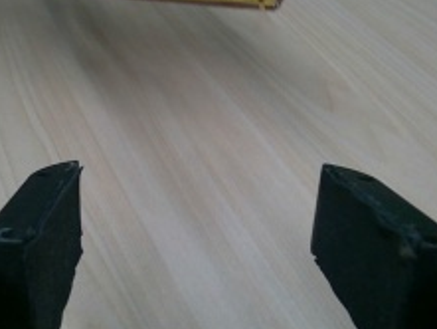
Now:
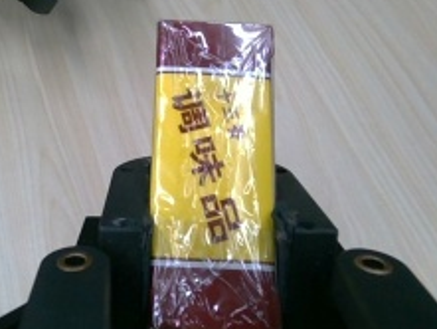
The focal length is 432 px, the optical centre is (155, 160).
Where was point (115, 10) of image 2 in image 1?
[135, 38]
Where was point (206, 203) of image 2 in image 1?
moved
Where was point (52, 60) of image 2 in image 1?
[55, 101]
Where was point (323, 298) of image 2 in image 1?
on the gripper
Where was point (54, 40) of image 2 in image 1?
[55, 76]
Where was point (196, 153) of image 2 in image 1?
moved
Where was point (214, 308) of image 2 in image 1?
out of view
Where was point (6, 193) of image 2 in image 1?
out of view
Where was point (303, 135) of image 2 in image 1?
out of view
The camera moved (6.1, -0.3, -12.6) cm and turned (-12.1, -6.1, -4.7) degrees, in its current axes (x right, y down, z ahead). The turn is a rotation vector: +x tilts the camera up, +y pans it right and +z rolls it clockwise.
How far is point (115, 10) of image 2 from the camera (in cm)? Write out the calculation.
Same point in image 1: (135, 38)
Lens distortion: small
Without the rotation = (135, 38) rotated by (12.1, 6.1, 4.7) degrees = (196, -68)
Shift in x = 196 − 115 = 81 px
Pixels from centre = 196 − 155 = 41 px
Depth = (focal length × move right − pixels from centre × move ahead) ÷ shift = (432 × 6.1 − 41 × (-12.6)) ÷ 81 = (2635.2 − (-516.6)) ÷ 81 = 3151.8 ÷ 81 = 38.9 cm
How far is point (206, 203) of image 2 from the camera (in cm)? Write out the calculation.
Same point in image 1: it moved, so can't triangulate
Depth ≈ 8.3 cm
